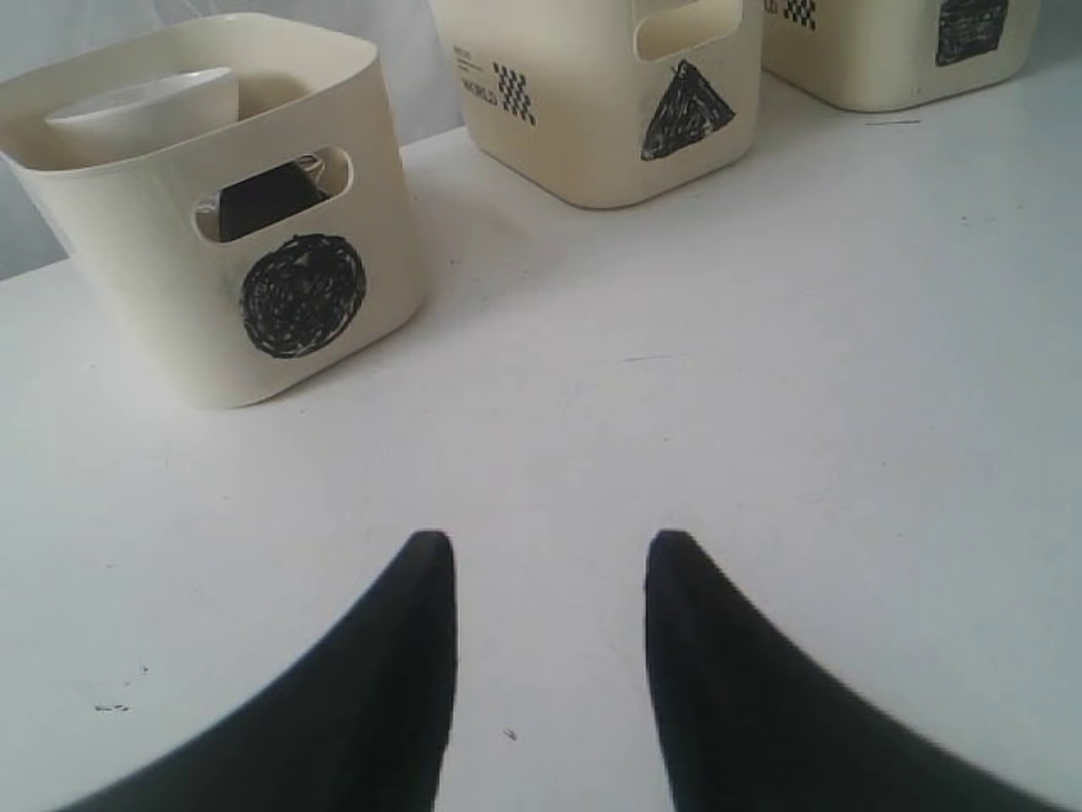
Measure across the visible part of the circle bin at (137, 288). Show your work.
Physical size: about 15.8 cm
Edge pixels: (73, 259), (399, 154)
Size in pixels = sqrt((399 - 73)^2 + (259 - 154)^2) = 342 px
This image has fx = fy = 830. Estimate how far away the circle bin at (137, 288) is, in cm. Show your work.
Distance from the camera = focal length * physical size / size in pixels = 830 * 15.8 / 342 = 38.3 cm
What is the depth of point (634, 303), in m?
0.46
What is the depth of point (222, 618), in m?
0.33
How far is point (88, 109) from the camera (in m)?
0.52
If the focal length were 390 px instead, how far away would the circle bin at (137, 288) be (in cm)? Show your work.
Distance from the camera = focal length * physical size / size in pixels = 390 * 15.8 / 342 = 18.0 cm
